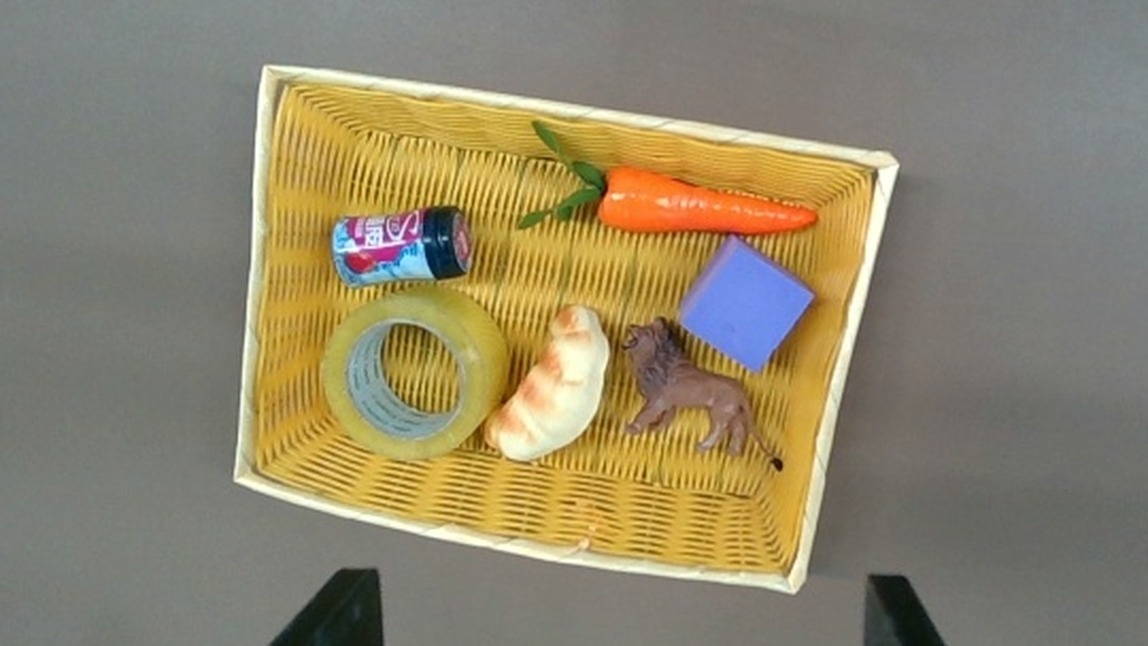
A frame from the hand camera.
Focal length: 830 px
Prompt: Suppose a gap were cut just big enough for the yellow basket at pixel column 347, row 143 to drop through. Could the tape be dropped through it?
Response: yes

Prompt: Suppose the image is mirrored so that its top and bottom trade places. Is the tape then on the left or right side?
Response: left

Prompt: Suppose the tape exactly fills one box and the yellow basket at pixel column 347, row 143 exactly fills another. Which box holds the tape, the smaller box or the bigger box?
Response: the smaller box

